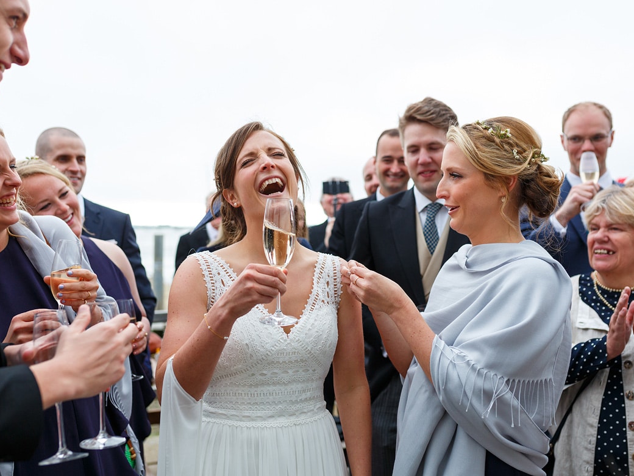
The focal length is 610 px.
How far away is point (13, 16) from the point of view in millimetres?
1715

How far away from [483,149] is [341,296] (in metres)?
0.93

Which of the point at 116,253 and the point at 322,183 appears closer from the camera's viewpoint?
the point at 116,253

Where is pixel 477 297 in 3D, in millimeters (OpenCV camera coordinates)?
(692, 256, 2642)

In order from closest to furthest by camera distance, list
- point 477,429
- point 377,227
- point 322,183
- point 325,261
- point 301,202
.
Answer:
point 477,429 → point 325,261 → point 301,202 → point 377,227 → point 322,183

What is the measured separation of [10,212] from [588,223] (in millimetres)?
3343

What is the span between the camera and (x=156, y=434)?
282 inches

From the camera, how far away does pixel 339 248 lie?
515 cm

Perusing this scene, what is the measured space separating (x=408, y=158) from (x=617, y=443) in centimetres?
229

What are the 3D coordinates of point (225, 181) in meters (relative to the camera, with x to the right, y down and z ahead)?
(-0.44, -0.27, 3.00)

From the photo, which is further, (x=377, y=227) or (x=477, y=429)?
(x=377, y=227)

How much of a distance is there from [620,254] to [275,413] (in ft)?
7.68

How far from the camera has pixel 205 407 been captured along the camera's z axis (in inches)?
106

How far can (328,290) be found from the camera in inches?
113

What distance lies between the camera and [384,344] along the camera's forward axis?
2.90m

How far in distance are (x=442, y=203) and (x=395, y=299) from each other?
1.94 m

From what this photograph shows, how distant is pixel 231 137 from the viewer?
9.85 ft

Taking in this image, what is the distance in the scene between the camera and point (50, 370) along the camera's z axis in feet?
4.97

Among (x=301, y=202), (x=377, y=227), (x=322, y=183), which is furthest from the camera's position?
(x=322, y=183)

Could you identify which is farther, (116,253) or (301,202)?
(116,253)

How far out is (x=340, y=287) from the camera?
2898mm

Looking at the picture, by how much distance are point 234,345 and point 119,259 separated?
2.09 metres

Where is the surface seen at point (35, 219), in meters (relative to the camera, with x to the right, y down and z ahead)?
(-1.44, -0.10, 3.17)
